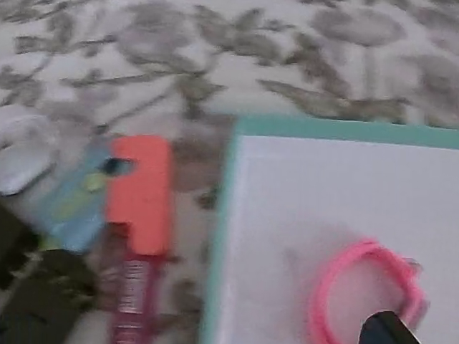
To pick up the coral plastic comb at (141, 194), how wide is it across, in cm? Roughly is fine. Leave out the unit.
3
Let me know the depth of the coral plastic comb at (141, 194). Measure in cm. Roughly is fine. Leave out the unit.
22
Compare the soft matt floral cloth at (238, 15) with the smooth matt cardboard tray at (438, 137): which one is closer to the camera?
smooth matt cardboard tray
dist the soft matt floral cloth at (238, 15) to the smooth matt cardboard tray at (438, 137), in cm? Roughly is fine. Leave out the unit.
18
